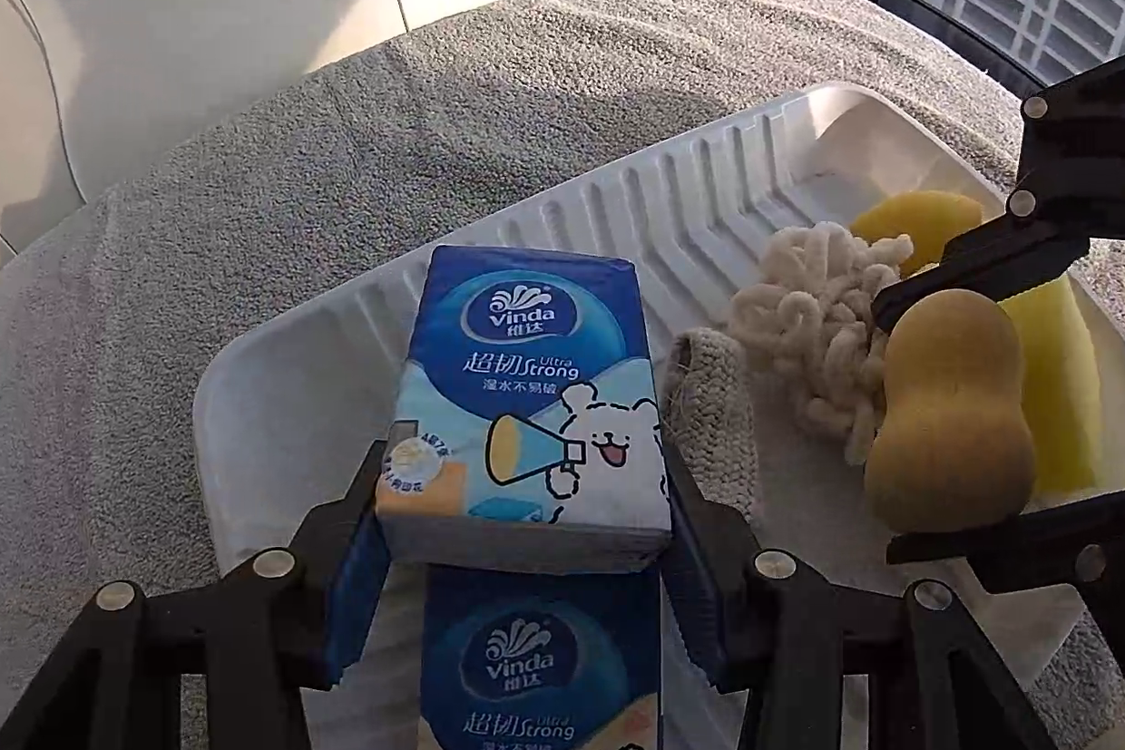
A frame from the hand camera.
Query: If a photographer sorted just the yellow sponge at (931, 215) and the blue Vinda tissue pack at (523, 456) into near and far layers, would the yellow sponge go in the foreground or the background?
Result: the background
Query: Sorting objects by depth in ascending order, with depth measured from the camera, which comes last, the yellow sponge or the blue Vinda tissue pack?
Result: the yellow sponge
Query: If you stuck a marker halfway between the yellow sponge and the blue Vinda tissue pack, which side of the marker would the blue Vinda tissue pack be on, left or right?
Result: left
Query: Going by the picture, should the yellow sponge be shifted left or right to make it less off-centre?
Result: left
